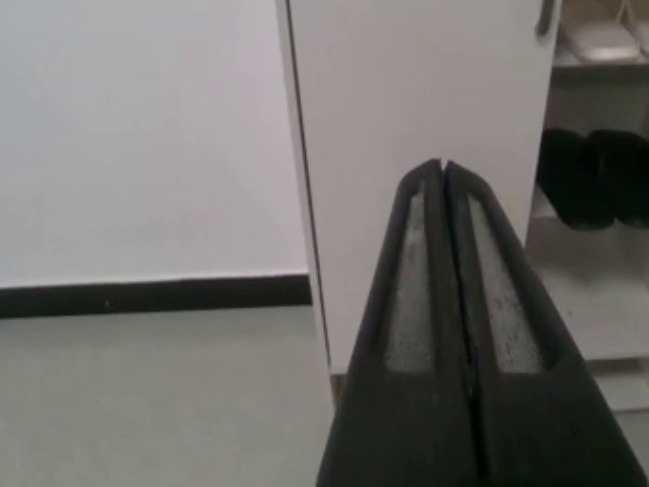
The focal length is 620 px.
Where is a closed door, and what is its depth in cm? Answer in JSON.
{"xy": [423, 69], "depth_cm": 65.5}
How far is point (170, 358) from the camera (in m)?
1.155
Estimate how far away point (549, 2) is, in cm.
61.5
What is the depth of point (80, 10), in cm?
89.7
